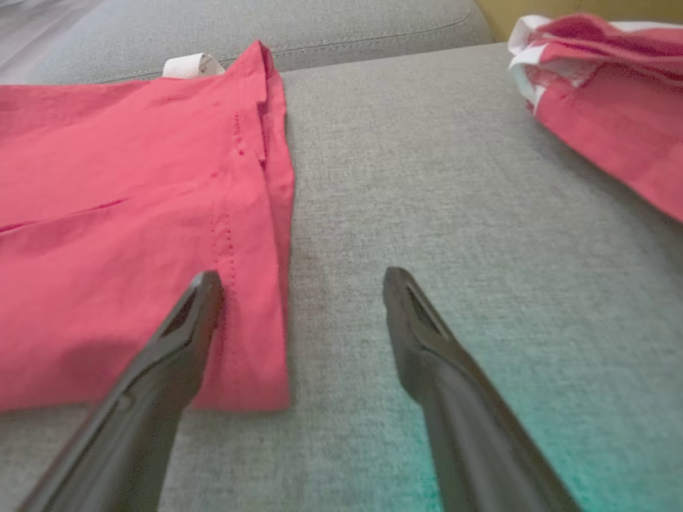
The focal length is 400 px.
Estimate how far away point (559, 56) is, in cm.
14.0
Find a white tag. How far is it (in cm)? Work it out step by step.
Location: (188, 67)
Endpoints: (163, 70), (218, 62)
Span in pixels = √((218 − 163)² + (70 − 62)²) = 56 px
Actual span ≈ 3.7 cm
Depth = focal length × actual span ÷ span in pixels = 400 × 3.7 ÷ 56 = 26.4 cm
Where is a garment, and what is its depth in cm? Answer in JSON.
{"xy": [83, 191], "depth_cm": 17.2}
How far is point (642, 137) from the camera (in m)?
0.119
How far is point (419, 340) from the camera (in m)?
0.082
